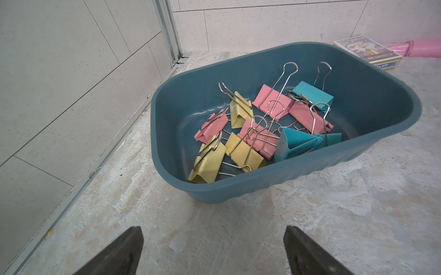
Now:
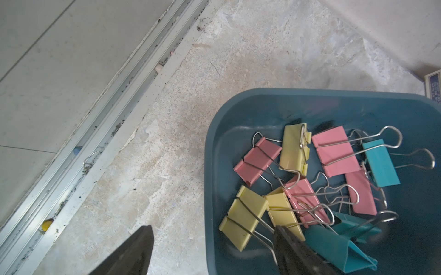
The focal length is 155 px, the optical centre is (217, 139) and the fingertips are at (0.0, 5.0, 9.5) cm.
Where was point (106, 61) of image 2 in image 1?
[113, 120]
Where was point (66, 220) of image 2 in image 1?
[67, 210]
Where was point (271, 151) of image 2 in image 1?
[222, 120]
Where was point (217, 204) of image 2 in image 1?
[186, 164]
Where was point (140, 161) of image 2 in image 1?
[126, 156]
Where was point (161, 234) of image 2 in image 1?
[140, 203]
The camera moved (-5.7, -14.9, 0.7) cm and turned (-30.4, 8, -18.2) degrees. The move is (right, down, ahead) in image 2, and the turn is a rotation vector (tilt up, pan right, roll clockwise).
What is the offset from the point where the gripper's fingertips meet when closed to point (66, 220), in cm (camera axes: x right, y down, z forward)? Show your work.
In image 1: (67, 210)
Lens distortion: small
Without the rotation = (67, 210) rotated by (30.4, -8, 18.2) degrees = (18, 68)
Parallax in y = 68 - 220 = -152 px
Pixels from centre = 68 - 139 = -71 px
Depth = (focal length · move down - pixels from centre · move ahead) / parallax = (155 · (-14.9) - (-71) · 0.7) / (-152) = (-2309.5 - (-49.7)) / (-152) = -2259.8 / (-152) = 14.9 cm
Right of the camera ≈ -14.5 cm
Down from the camera ≈ 7.4 cm
From the fingertips = (right, down, depth) - fingertips = (-14.5, 7.4, 14.9) - (0.0, 5.0, 9.5) = (-14.5, 2.4, 5.4) cm
Between the fingers? no
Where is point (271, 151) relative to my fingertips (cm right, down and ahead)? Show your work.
In image 1: (222, 120)
Lens distortion: small
Without the rotation = (222, 120) rotated by (30.4, -8, 18.2) degrees = (221, 22)
Parallax in y = 22 - 151 = -129 px
Pixels from centre = 22 - 139 = -117 px
Depth = (focal length · move down - pixels from centre · move ahead) / parallax = (155 · (-14.9) - (-117) · 0.7) / (-129) = (-2309.5 - (-81.9)) / (-129) = -2227.6 / (-129) = 17.3 cm
Right of the camera = (x - centre x) · depth / focal length = (271 - 217) · 17.3 / 155 = 6.0 cm
Down from the camera = (y - centre y) · depth / focal length = (151 - 139) · 17.3 / 155 = 1.3 cm
From the fingertips = (right, down, depth) - fingertips = (6.0, 1.3, 17.3) - (0.0, 5.0, 9.5) = (6.0, -3.7, 7.8) cm
Between the fingers? no
